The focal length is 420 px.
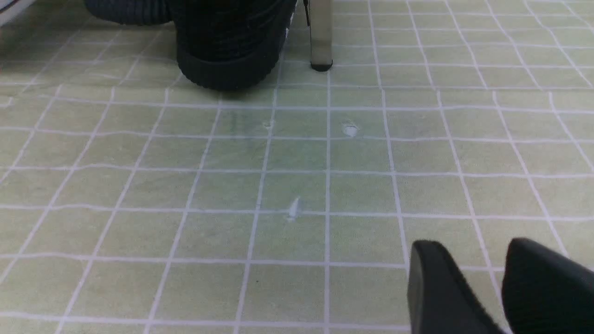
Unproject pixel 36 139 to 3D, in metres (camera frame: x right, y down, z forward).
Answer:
(-0.224, -0.029, 0.351)

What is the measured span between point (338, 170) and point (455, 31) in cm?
26.0

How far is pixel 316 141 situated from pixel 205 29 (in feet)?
0.408

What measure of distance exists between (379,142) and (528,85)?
16.4 centimetres

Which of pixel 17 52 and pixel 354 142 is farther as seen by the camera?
pixel 17 52

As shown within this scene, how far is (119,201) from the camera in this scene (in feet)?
0.994

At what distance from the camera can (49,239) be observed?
0.280 meters

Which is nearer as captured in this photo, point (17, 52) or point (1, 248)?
point (1, 248)

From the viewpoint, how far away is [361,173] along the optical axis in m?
0.316

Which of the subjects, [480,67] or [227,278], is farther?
[480,67]

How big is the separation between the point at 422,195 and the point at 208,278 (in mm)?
156

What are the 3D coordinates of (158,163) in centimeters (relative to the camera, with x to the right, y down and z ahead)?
(-11.5, -0.9, 33.0)

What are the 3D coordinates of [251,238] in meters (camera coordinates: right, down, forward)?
(-0.036, 0.042, 0.277)

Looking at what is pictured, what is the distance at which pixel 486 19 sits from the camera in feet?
1.611

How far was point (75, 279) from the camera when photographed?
259 mm

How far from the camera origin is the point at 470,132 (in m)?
0.346

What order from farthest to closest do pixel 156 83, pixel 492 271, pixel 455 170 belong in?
pixel 156 83
pixel 455 170
pixel 492 271

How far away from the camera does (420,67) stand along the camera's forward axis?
420mm

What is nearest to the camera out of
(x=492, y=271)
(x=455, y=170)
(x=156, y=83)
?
(x=492, y=271)

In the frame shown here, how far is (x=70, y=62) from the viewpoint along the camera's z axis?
0.441 m

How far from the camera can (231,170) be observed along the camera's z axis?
324 mm

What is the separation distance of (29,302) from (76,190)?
0.295 feet

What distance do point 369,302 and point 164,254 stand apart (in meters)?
0.132
